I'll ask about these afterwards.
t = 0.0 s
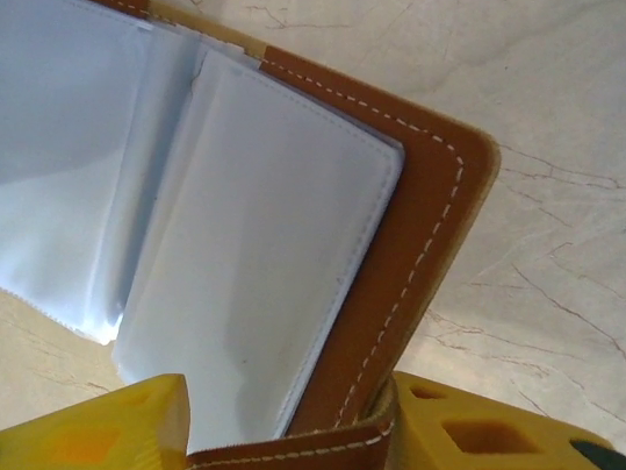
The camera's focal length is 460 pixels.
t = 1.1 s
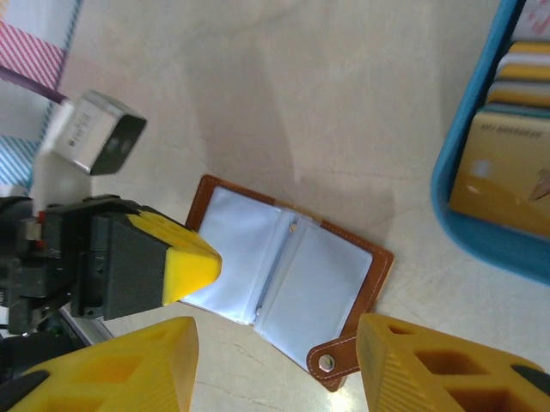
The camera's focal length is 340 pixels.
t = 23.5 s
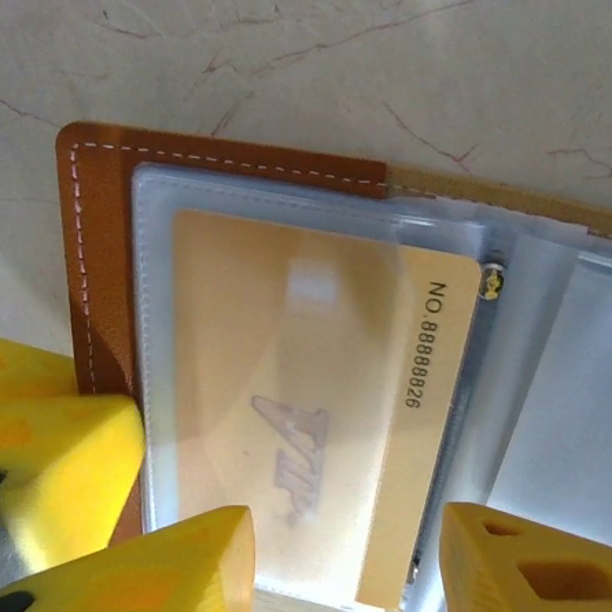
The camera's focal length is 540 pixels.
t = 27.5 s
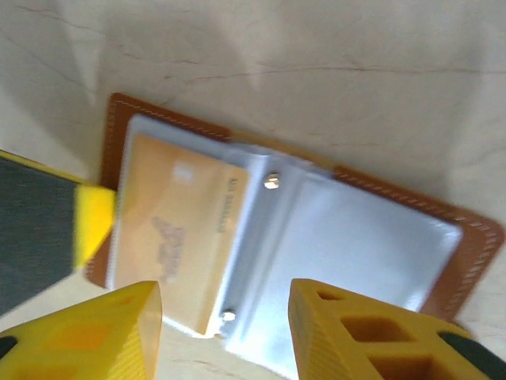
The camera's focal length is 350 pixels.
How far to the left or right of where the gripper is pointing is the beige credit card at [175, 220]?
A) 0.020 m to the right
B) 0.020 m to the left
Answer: B) 0.020 m to the left
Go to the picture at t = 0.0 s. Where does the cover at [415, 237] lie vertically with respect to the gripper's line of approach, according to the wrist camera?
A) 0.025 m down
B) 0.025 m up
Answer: B) 0.025 m up
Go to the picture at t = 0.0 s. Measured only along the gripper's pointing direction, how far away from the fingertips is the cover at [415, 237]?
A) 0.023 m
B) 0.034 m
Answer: A) 0.023 m
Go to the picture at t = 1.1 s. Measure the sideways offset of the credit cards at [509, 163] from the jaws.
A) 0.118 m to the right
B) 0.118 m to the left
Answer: A) 0.118 m to the right
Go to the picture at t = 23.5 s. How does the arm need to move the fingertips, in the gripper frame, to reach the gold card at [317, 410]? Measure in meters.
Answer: 0.005 m to the left / 0.012 m up / 0.019 m forward.
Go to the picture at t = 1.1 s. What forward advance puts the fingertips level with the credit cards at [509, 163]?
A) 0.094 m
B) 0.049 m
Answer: A) 0.094 m
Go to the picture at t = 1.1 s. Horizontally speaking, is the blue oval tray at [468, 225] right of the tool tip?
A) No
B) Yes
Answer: B) Yes
